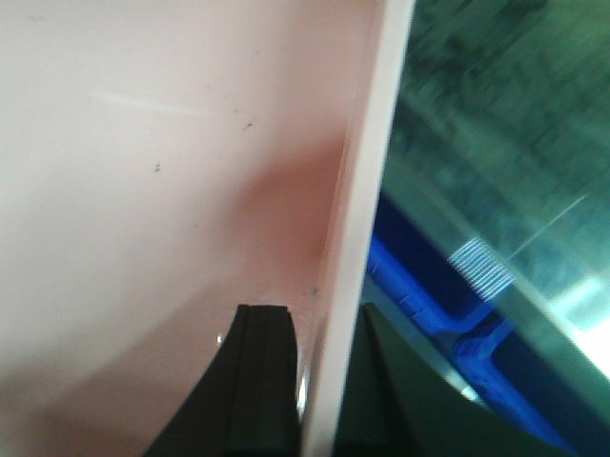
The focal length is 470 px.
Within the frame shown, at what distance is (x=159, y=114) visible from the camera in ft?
0.595

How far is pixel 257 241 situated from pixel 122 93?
7.6cm

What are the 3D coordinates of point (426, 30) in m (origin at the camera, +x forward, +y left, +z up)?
(0.324, -0.085, 0.124)

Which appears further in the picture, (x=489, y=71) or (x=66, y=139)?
(x=489, y=71)

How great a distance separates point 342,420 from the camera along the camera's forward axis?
0.245 ft

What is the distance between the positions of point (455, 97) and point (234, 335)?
0.857 feet

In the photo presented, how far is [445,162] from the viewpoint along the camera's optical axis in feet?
0.967

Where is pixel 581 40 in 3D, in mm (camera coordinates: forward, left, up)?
(319, -187, 115)

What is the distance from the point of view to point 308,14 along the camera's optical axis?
19.8cm

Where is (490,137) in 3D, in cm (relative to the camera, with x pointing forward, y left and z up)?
(30.1, -11.9, 4.8)

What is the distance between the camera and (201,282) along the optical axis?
0.172m

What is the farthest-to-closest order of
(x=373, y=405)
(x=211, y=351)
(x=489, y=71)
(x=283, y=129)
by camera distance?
(x=489, y=71)
(x=283, y=129)
(x=211, y=351)
(x=373, y=405)

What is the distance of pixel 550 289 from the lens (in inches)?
10.57

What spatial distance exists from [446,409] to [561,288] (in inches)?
9.23

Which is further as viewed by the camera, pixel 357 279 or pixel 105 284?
pixel 105 284

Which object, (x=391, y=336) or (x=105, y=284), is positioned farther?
(x=105, y=284)

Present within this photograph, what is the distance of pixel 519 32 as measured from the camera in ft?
1.064

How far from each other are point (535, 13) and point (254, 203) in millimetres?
267

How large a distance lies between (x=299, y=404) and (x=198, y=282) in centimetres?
10.2

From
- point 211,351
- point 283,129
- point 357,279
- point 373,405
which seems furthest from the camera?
point 283,129

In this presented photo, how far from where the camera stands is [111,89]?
0.594 feet

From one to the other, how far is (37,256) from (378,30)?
14.1 cm

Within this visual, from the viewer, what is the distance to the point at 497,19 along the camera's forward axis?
1.072 feet
